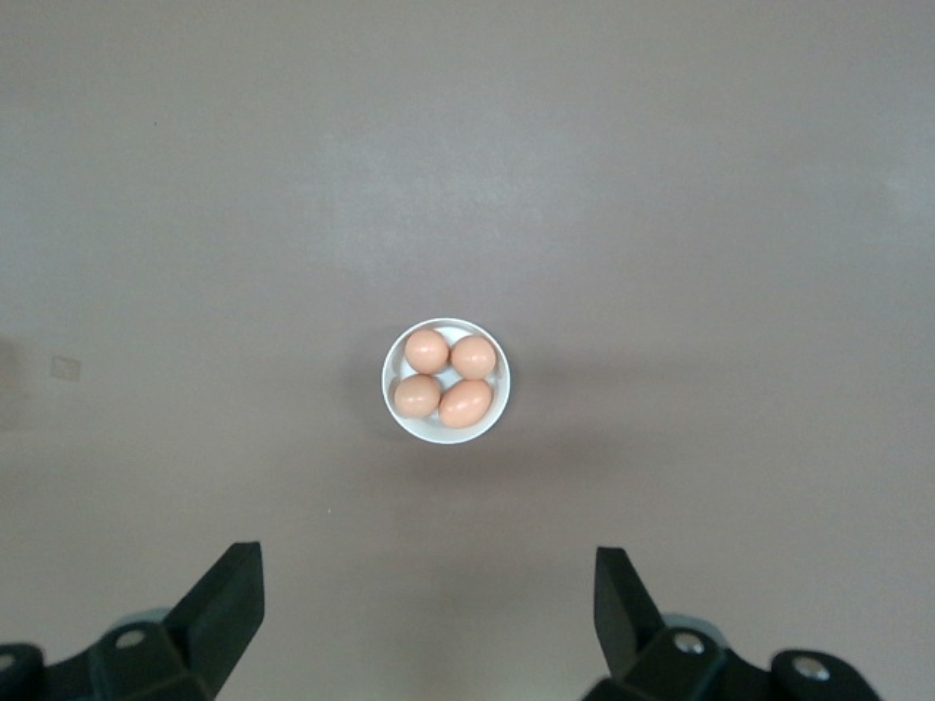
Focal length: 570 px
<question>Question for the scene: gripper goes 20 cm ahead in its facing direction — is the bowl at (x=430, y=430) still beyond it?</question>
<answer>yes</answer>
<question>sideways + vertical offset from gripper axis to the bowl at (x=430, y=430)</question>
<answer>left: 2 cm, down: 6 cm</answer>
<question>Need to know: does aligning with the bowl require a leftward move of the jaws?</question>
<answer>yes</answer>
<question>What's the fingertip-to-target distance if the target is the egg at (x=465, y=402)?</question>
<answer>~36 cm</answer>
